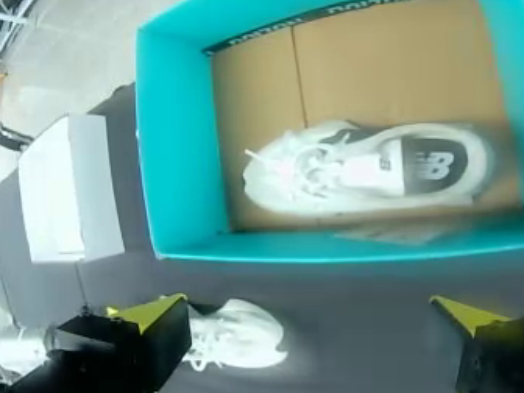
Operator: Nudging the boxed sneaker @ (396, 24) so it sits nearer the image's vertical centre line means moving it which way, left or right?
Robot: left
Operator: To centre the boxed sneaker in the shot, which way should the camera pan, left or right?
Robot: right
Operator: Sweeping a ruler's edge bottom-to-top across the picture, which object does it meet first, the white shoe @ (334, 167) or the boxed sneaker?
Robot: the white shoe
